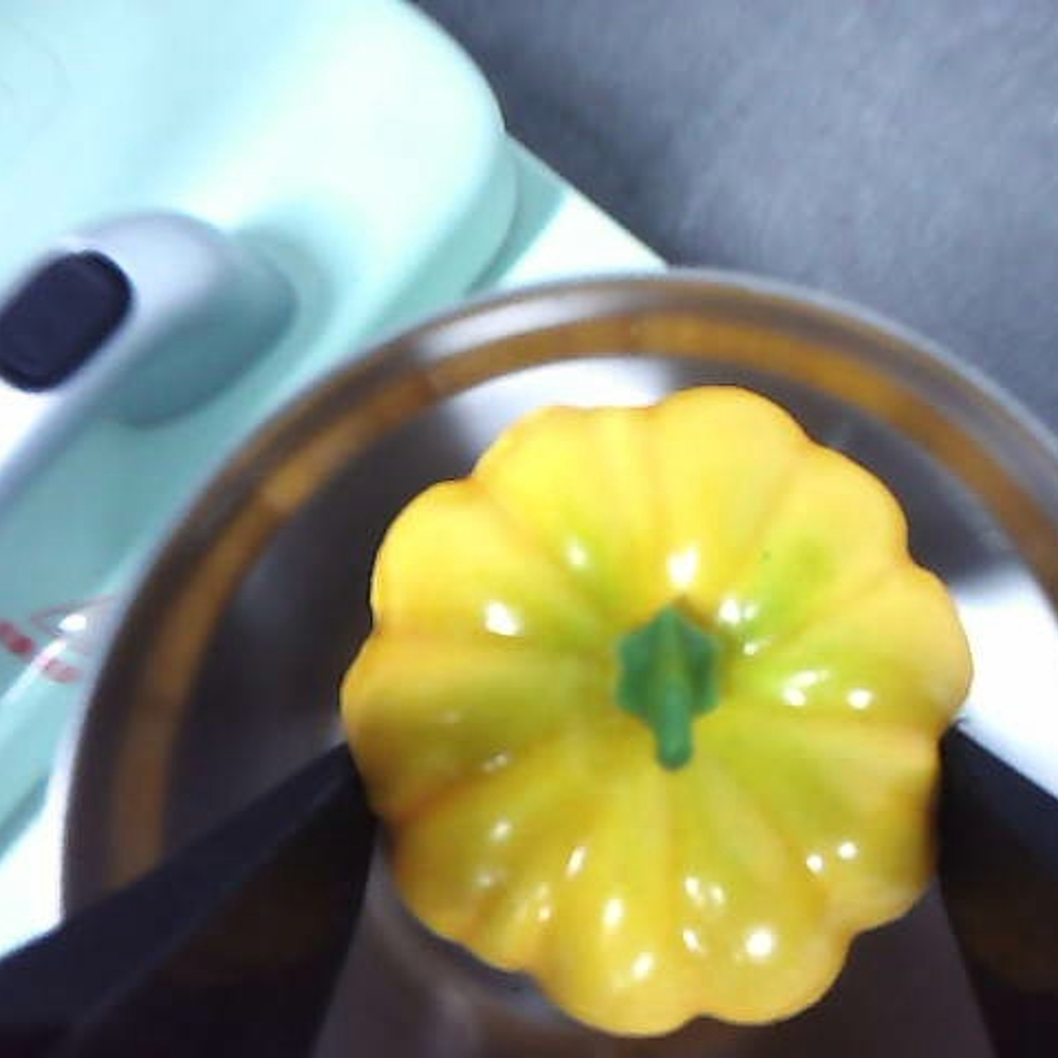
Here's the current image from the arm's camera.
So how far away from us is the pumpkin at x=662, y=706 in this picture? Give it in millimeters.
It's about 98 mm away.

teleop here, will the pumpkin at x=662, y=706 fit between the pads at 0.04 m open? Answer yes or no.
no

